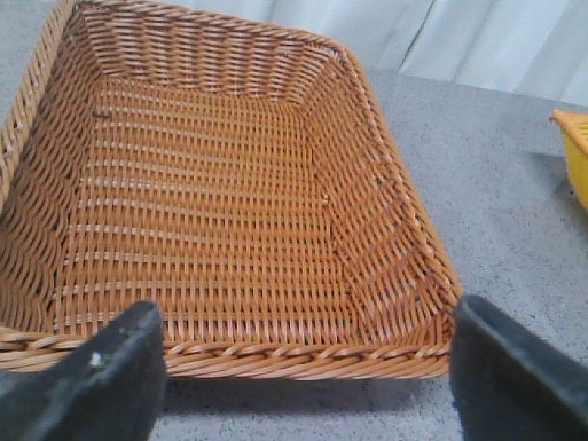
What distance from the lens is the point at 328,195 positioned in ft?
1.378

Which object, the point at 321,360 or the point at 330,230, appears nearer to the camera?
the point at 321,360

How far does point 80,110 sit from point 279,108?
168mm

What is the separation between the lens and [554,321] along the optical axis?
0.410 meters

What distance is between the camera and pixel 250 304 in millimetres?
330

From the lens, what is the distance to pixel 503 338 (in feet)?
0.301

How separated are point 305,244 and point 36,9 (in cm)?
34.8

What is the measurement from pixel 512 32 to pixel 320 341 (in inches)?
19.23

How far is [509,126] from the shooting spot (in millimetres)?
629

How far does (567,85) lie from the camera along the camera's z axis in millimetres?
717

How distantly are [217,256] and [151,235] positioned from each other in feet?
0.136

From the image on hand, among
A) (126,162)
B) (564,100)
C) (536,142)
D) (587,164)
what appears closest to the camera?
(126,162)

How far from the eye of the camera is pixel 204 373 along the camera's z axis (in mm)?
232

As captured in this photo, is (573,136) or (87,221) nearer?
(87,221)

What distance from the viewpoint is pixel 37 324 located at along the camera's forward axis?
276 millimetres

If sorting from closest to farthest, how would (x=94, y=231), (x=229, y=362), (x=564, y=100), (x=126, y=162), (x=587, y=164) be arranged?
(x=229, y=362), (x=94, y=231), (x=126, y=162), (x=587, y=164), (x=564, y=100)

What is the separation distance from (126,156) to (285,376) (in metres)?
0.220

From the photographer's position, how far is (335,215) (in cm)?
40.3

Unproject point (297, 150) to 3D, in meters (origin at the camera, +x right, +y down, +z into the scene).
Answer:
(0.003, -0.057, 0.459)

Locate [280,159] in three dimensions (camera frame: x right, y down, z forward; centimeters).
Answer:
(-1.1, -4.8, 44.2)

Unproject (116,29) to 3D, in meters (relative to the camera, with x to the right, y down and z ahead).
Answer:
(-0.136, -0.147, 0.436)

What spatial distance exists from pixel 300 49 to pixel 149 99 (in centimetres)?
13.2
